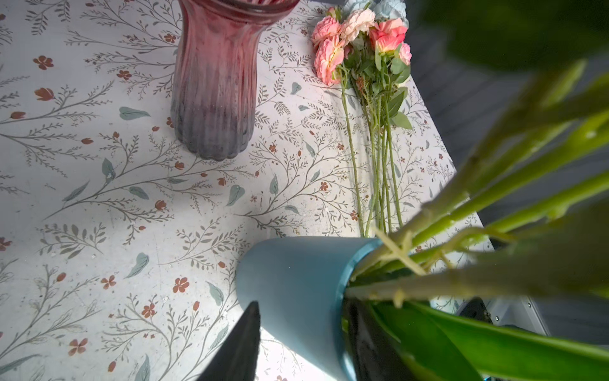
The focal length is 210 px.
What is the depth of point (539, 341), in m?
0.087
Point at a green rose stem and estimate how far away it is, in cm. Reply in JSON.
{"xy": [343, 76], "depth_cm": 43.4}
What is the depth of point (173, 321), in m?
0.240
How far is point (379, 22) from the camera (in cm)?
40.8
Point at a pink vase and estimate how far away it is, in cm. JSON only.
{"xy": [223, 25], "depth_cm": 14.1}
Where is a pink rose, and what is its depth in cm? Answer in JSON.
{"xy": [330, 53], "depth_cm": 39.4}
